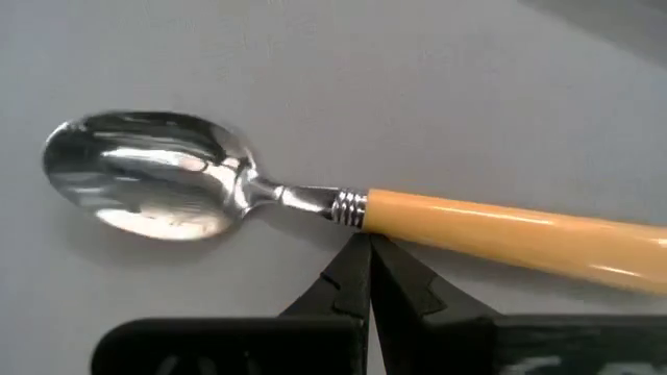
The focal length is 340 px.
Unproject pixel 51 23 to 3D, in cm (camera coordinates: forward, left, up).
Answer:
(12.5, 10.8, 6.1)

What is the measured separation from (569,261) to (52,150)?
165 millimetres

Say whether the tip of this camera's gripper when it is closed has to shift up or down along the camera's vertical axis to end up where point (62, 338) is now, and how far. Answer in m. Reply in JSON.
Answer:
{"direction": "down", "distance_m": 0.038}

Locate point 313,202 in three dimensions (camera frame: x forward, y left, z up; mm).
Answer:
(109, 8, -5)

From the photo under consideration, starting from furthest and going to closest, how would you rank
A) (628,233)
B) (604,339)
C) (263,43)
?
(263,43) → (628,233) → (604,339)

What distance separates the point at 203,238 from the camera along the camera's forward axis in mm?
120

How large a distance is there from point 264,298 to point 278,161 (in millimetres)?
48

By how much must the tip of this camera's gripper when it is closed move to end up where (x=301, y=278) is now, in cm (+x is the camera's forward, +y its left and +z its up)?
(0.8, 2.4, -1.3)

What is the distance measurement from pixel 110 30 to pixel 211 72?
0.137 feet

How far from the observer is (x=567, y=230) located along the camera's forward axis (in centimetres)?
9.8

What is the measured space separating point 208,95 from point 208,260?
59 millimetres

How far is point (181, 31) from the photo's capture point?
0.121 meters

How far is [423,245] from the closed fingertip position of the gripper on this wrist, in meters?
0.018

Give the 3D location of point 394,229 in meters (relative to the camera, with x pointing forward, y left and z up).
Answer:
(0.103, -0.017, -0.013)

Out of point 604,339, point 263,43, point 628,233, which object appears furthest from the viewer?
point 263,43

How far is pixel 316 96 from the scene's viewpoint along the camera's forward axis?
0.382ft

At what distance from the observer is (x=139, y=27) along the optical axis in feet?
0.401

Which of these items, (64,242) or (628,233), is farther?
(64,242)

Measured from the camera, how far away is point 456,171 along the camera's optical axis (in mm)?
112

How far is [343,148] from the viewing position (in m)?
0.115

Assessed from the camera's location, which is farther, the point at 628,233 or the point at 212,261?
the point at 212,261

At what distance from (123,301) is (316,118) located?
0.097 m

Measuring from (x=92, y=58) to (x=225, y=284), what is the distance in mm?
97

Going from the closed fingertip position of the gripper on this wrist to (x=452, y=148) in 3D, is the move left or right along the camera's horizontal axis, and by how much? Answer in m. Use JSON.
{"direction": "right", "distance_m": 0.027}

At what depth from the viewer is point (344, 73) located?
116 millimetres

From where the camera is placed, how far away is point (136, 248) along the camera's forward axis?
123mm
